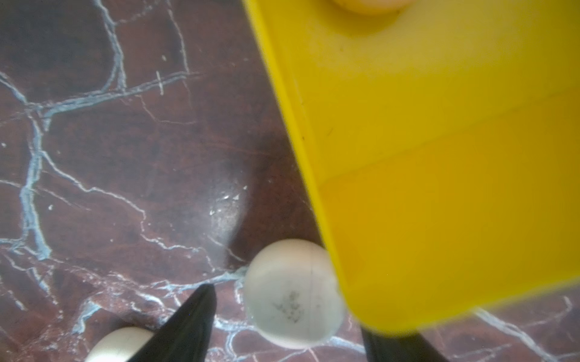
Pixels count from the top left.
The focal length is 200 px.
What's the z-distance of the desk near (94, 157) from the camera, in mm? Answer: 103 millimetres
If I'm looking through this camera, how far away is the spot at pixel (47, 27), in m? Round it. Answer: 0.09 metres
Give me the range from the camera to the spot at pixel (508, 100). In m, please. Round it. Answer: 0.08 metres
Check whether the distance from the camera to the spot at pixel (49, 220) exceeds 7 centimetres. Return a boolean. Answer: true
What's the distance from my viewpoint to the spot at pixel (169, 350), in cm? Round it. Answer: 6 centimetres
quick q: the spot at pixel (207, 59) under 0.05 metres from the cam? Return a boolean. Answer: false
